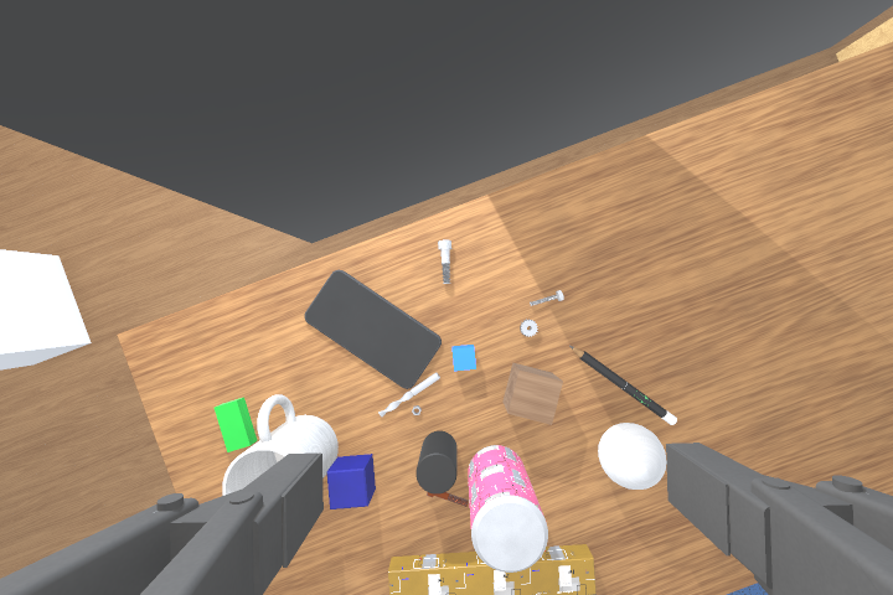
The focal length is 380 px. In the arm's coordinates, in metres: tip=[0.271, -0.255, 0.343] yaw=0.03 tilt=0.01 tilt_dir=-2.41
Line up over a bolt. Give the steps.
Bolt: at (445, 259)
Where the gripper would land: (466, 343)
Offset right in the image ≈ -0.022 m
Offset up in the image ≈ 0.098 m
Image right, in the arm's axes = (cos(yaw), sin(yaw)) = (cos(0.03), sin(0.03)) = (1.000, 0.030)
Image up, in the arm's axes = (-sin(yaw), cos(yaw)) = (-0.030, 1.000)
Move = offset right * image right + offset up * image up = -0.022 * (1.000, 0.030) + 0.098 * (-0.030, 1.000) = (-0.025, 0.097) m
New position = tip + move = (0.271, -0.255) + (-0.025, 0.097) = (0.246, -0.158) m
Length of the move = sqrt((-0.025)^2 + 0.097^2) = 0.100 m
Lined up to begin with (within 0.02 m)? 0.100 >= 0.02, so no
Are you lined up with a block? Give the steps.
Block: at (464, 357)
Where the gripper would land: (466, 343)
Offset right in the image ≈ -0.004 m
Offset up in the image ≈ -0.013 m
Image right, in the arm's axes = (cos(yaw), sin(yaw)) = (cos(0.03), sin(0.03)) = (1.000, 0.030)
Image up, in the arm's axes = (-sin(yaw), cos(yaw)) = (-0.030, 1.000)
Move = offset right * image right + offset up * image up = -0.004 * (1.000, 0.030) + (-0.013) * (-0.030, 1.000) = (-0.004, -0.013) m
New position = tip + move = (0.271, -0.255) + (-0.004, -0.013) = (0.267, -0.268) m
Length of the move = sqrt((-0.004)^2 + (-0.013)^2) = 0.014 m
Lined up (within 0.02 m)? 0.014 < 0.02, so yes
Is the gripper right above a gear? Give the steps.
Gear: at (531, 330)
Where the gripper would land: (466, 343)
Offset right in the image ≈ 0.073 m
Offset up in the image ≈ 0.014 m
Image right, in the arm's axes = (cos(yaw), sin(yaw)) = (cos(0.03), sin(0.03)) = (1.000, 0.030)
Image up, in the arm's axes = (-sin(yaw), cos(yaw)) = (-0.030, 1.000)
Move = offset right * image right + offset up * image up = 0.073 * (1.000, 0.030) + 0.014 * (-0.030, 1.000) = (0.073, 0.016) m
New position = tip + move = (0.271, -0.255) + (0.073, 0.016) = (0.344, -0.239) m
Length of the move = sqrt(0.073^2 + 0.016^2) = 0.075 m
Lined up (within 0.02 m)? 0.075 >= 0.02, so no
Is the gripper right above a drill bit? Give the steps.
Drill bit: at (411, 393)
Where the gripper would land: (466, 343)
Offset right in the image ≈ -0.067 m
Offset up in the image ≈ -0.055 m
Image right, in the arm's axes = (cos(yaw), sin(yaw)) = (cos(0.03), sin(0.03)) = (1.000, 0.030)
Image up, in the arm's axes = (-sin(yaw), cos(yaw)) = (-0.030, 1.000)
Move = offset right * image right + offset up * image up = -0.067 * (1.000, 0.030) + (-0.055) * (-0.030, 1.000) = (-0.065, -0.057) m
New position = tip + move = (0.271, -0.255) + (-0.065, -0.057) = (0.206, -0.312) m
Length of the move = sqrt((-0.065)^2 + (-0.057)^2) = 0.086 m
Lined up (within 0.02 m)? 0.086 >= 0.02, so no
